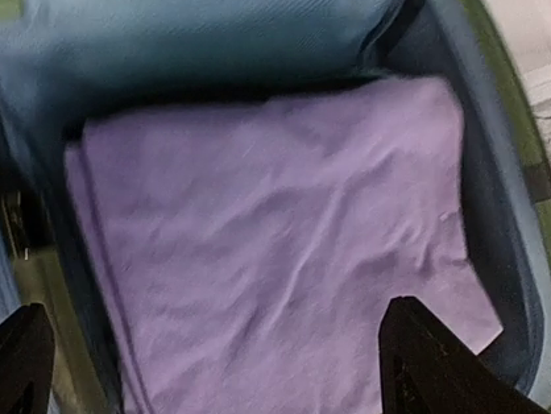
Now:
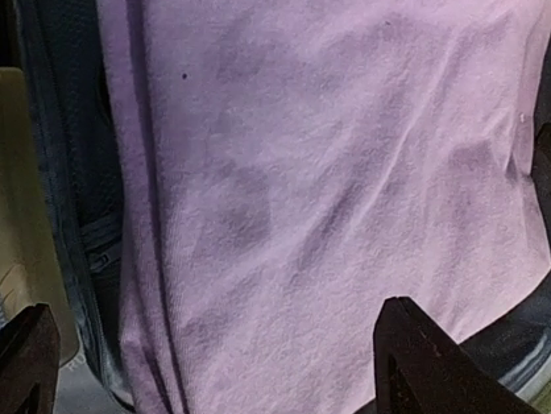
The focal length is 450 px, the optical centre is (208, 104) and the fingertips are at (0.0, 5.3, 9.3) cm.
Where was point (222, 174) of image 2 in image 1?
[159, 313]
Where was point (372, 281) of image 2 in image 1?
[292, 364]
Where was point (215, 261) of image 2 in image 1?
[166, 359]
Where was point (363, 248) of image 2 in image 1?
[278, 344]
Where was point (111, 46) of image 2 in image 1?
[91, 251]
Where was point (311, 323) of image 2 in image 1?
[248, 395]
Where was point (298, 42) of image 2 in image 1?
[196, 234]
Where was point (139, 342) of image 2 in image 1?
[134, 408]
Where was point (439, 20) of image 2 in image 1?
[318, 183]
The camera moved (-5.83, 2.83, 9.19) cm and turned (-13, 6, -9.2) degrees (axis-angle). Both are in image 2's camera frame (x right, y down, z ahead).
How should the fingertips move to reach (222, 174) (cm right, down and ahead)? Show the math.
Match in image 1: (159, 313)
Lens distortion: significant, but it mostly cancels in the depth
Without the rotation = (159, 313) rotated by (13, -6, 9.2) degrees = (93, 189)
Shift in x = 93 - 222 = -129 px
Pixels from centre = 93 - 208 = -115 px
Depth = (focal length * move right - pixels from centre * move ahead) / shift = (450 * (-5.83) - (-115) * 9.19) / (-129) = (-2623.5 - (-1056.85)) / (-129) = -1566.65 / (-129) = 12.1 cm
Right of the camera = (x - centre x) * depth / focal length = (222 - 208) * 12.1 / 450 = 0.4 cm
Down from the camera = (y - centre y) * depth / focal length = (174 - 104) * 12.1 / 450 = 1.9 cm
From the fingertips = (right, down, depth) - fingertips = (0.4, 1.9, 12.1) - (0.0, 5.3, 9.3) = (0.4, -3.4, 2.8) cm
Between the fingers? no
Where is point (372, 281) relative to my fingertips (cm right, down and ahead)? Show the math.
Match in image 1: (292, 364)
Lens distortion: significant, but it mostly cancels in the depth
Without the rotation = (292, 364) rotated by (13, -6, 9.2) degrees = (208, 246)
Shift in x = 208 - 372 = -164 px
Pixels from centre = 208 - 208 = 0 px
Depth = (focal length * move right - pixels from centre * move ahead) / shift = (450 * (-5.83) - 0 * 9.19) / (-164) = (-2623.5 - 0) / (-164) = -2623.5 / (-164) = 16.0 cm
Right of the camera: about 6.5 cm
Down from the camera: about 7.0 cm
From the fingertips = (right, down, depth) - fingertips = (6.5, 7.0, 16.0) - (0.0, 5.3, 9.3) = (6.5, 1.7, 6.7) cm
Between the fingers? no
